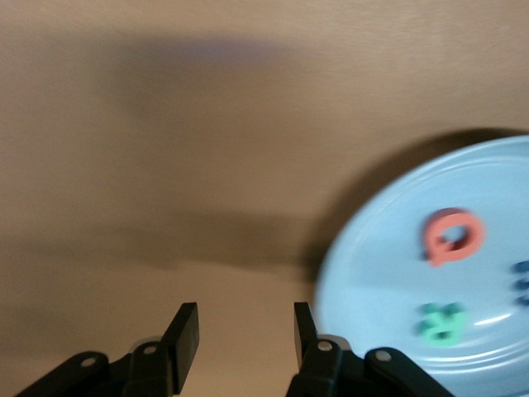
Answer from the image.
Input: From the jaws, how far left or right is the blue plate @ (371, 273)?
a: 0.08 m to the left b: 0.08 m to the right
Output: b
Input: Is the blue plate @ (371, 273) still farther away than 0.06 m along the line the tool tip is pointing?
a: Yes b: No
Output: b
